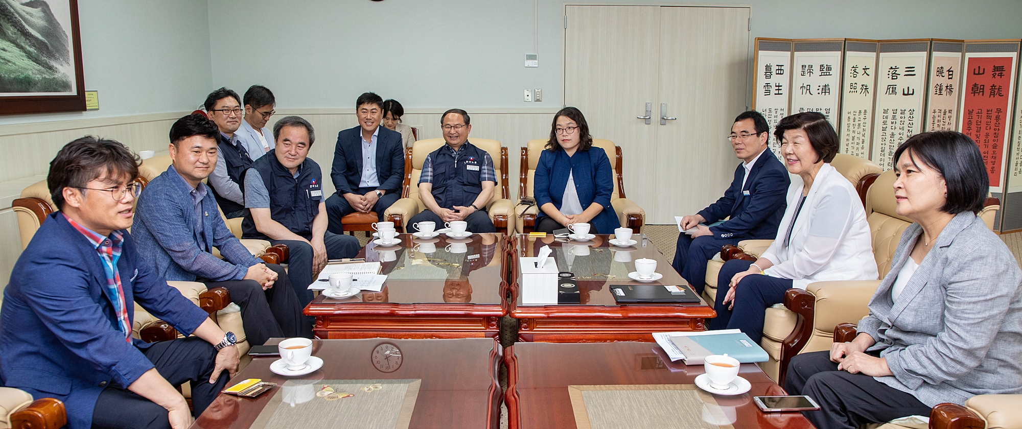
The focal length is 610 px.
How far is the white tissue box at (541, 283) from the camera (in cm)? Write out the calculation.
Edge pixels: (534, 257), (534, 305)
Actual size across the view ≈ 17.8 cm
Size in pixels = 305 − 257 = 48 px
Distance from the camera = focal length × actual size / size in pixels = 610 × 17.8 / 48 = 226.2 cm
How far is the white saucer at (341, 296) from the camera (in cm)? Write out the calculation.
Edge pixels: (321, 293), (360, 292)
Actual size across the view ≈ 13.2 cm
Size in pixels = √((360 − 321)² + (293 − 292)²) = 39 px
Distance from the camera = focal length × actual size / size in pixels = 610 × 13.2 / 39 = 206.5 cm
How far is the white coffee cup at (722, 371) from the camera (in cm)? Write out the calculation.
Edge pixels: (724, 353), (724, 389)
Actual size across the view ≈ 8.5 cm
Size in pixels = 389 − 353 = 36 px
Distance from the camera = focal length × actual size / size in pixels = 610 × 8.5 / 36 = 144.0 cm
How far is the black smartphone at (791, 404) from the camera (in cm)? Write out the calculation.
Edge pixels: (755, 404), (816, 403)
Actual size across the view ≈ 13.7 cm
Size in pixels = √((816 − 755)² + (404 − 403)²) = 61 px
Distance from the camera = focal length × actual size / size in pixels = 610 × 13.7 / 61 = 137.0 cm
